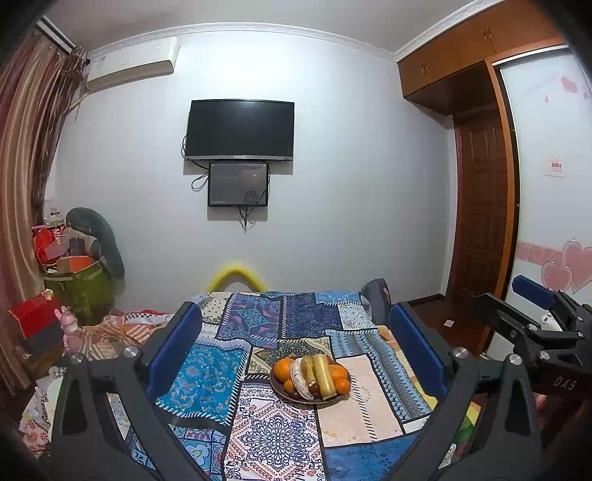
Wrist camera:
the yellow arch at pixel column 237, row 276 range from camera ... 5 feet
the point at column 168, row 182 vs the yellow banana at pixel column 321, row 374 nearer camera ... the yellow banana at pixel column 321, row 374
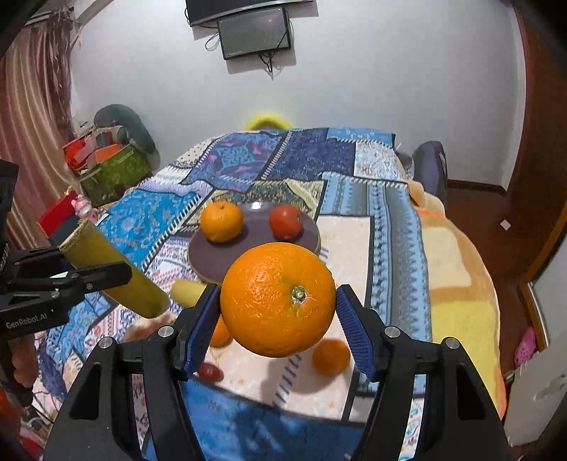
the yellow fruit at pixel column 186, row 292 vs the red date at pixel column 210, row 371 nearer camera ... the red date
